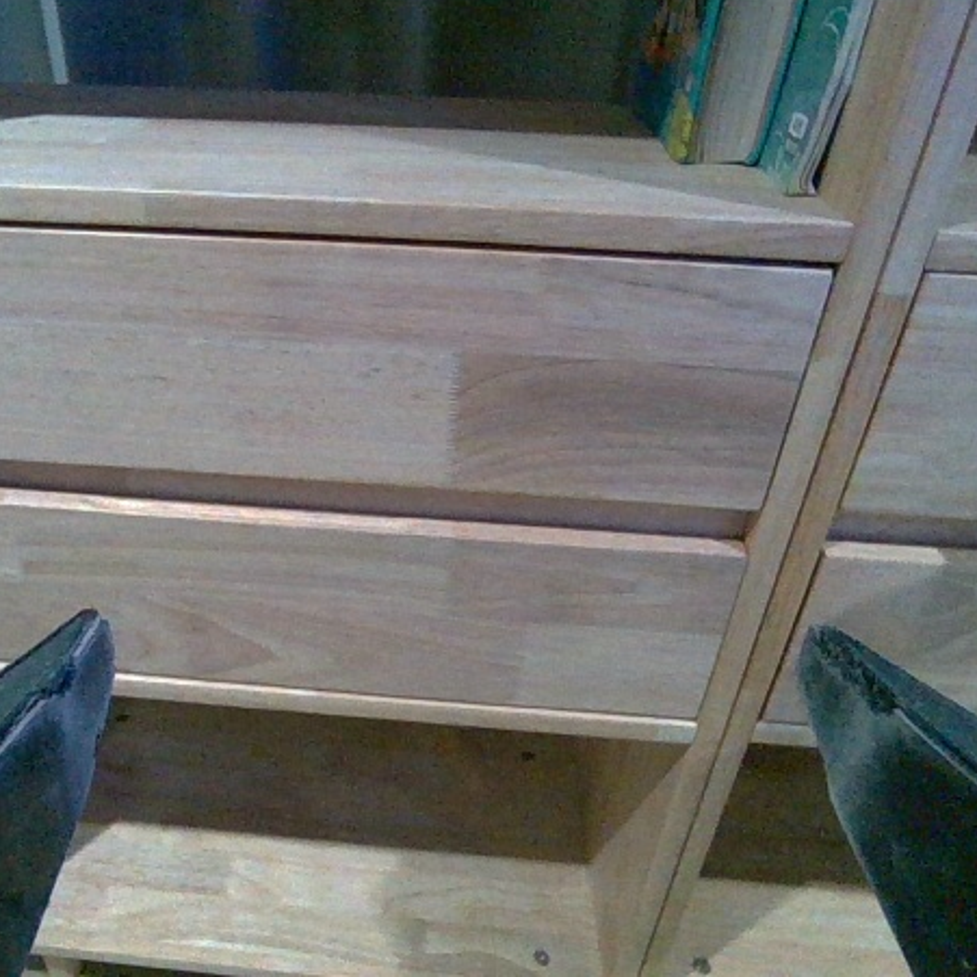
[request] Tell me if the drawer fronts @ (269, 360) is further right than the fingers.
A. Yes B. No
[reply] B
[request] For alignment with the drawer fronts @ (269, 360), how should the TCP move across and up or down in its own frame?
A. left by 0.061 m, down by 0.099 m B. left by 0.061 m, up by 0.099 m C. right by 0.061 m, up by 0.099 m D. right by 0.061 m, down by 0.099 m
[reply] A
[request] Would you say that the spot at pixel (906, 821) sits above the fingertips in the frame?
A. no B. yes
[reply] A
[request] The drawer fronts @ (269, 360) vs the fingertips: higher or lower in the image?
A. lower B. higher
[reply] B
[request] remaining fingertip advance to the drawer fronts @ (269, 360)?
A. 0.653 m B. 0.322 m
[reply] B
